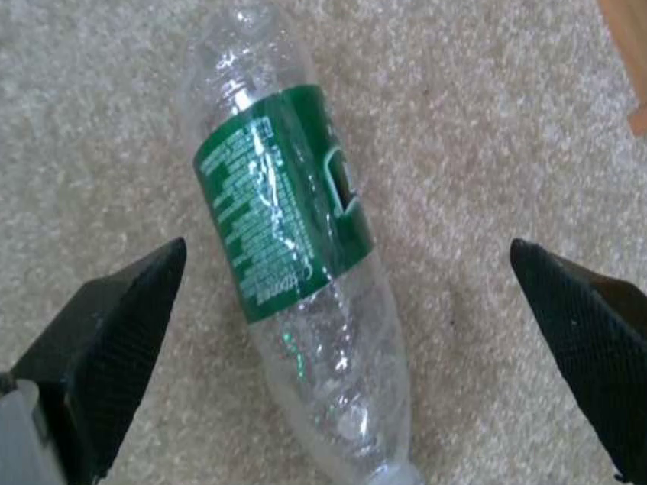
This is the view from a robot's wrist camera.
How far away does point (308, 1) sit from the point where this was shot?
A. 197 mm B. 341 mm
A.
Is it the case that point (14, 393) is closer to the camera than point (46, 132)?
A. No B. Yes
B.
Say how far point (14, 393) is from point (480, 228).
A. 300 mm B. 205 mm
B.
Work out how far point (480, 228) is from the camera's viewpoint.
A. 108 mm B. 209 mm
B.
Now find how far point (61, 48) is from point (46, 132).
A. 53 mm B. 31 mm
B.
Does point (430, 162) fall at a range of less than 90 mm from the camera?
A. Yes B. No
B.
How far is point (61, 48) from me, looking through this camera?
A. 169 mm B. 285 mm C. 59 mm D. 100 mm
A.
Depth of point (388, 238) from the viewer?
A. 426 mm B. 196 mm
B.
